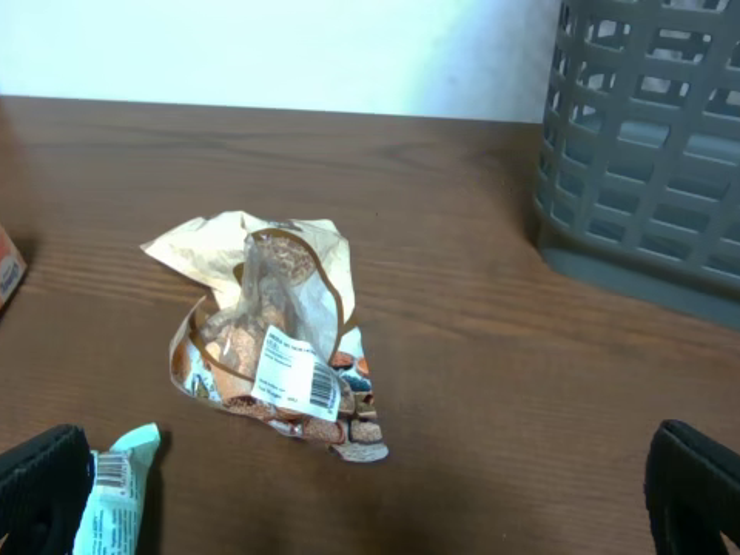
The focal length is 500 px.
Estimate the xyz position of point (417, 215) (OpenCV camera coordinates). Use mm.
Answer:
(39, -53, 432)

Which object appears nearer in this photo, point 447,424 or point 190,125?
point 447,424

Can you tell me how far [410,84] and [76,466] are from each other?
556 mm

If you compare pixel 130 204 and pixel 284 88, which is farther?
pixel 284 88

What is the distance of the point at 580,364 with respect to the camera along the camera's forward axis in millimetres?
313

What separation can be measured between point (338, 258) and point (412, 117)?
0.950ft

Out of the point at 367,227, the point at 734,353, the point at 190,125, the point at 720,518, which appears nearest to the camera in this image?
the point at 720,518

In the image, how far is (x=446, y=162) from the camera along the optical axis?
19.94 inches

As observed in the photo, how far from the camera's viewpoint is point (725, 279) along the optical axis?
31.6cm

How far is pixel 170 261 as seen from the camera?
318 millimetres

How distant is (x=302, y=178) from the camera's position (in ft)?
1.548

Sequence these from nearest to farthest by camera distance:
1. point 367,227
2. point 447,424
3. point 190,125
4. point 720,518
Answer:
1. point 720,518
2. point 447,424
3. point 367,227
4. point 190,125

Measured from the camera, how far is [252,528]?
0.741ft

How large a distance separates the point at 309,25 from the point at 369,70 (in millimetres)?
81

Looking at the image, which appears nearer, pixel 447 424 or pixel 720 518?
pixel 720 518

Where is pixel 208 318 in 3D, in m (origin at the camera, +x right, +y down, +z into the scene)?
(-0.084, 0.021, 0.254)

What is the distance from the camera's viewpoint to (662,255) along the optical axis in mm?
326

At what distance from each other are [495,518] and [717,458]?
7.09 inches

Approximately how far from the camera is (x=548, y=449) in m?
0.267

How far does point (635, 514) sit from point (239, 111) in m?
0.544

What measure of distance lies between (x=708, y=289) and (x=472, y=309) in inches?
5.74

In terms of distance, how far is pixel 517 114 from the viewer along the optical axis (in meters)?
0.587

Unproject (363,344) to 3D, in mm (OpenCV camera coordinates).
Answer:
(-5, 42, 316)
